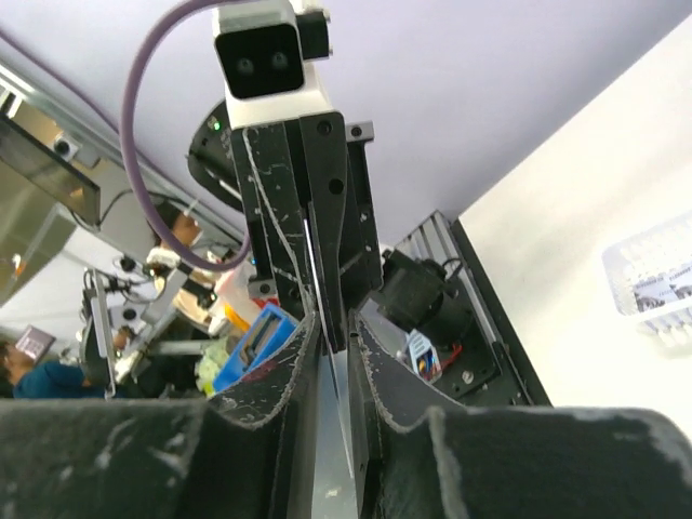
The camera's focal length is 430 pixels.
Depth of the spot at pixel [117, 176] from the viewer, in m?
0.750
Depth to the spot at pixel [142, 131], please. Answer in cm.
71.3
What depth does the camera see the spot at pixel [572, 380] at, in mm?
408
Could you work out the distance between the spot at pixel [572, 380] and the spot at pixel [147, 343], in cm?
278.0
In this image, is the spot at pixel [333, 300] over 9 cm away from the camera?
yes
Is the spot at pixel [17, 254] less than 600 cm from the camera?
yes
